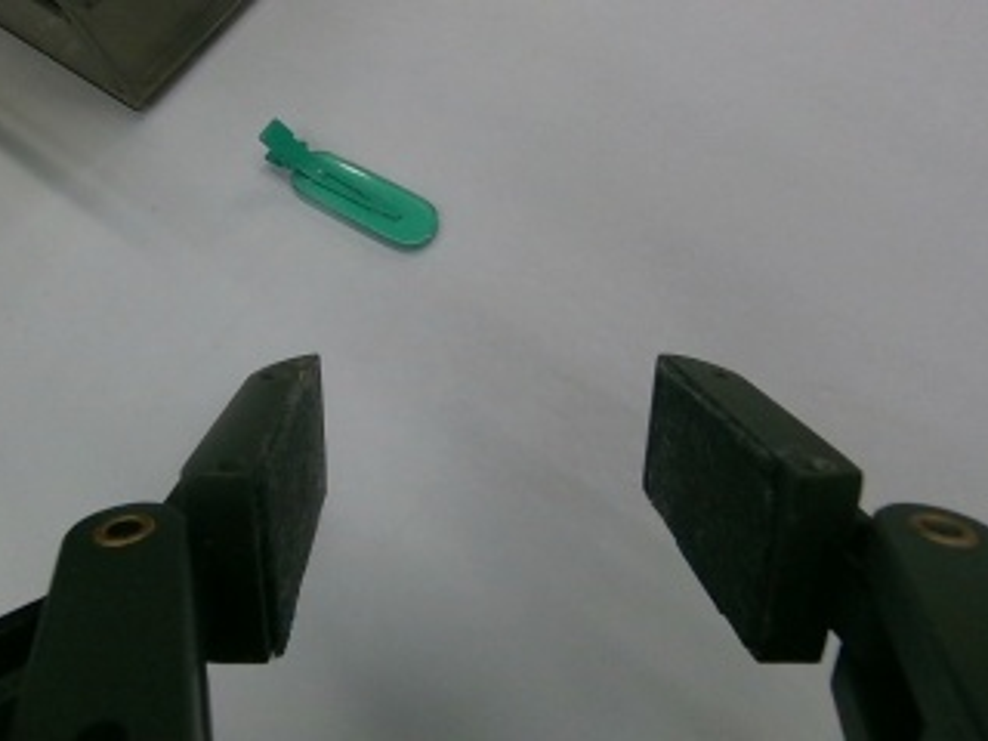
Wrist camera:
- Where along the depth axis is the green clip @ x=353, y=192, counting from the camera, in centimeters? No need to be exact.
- ~18 cm
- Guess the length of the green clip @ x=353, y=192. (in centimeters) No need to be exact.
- ~5 cm
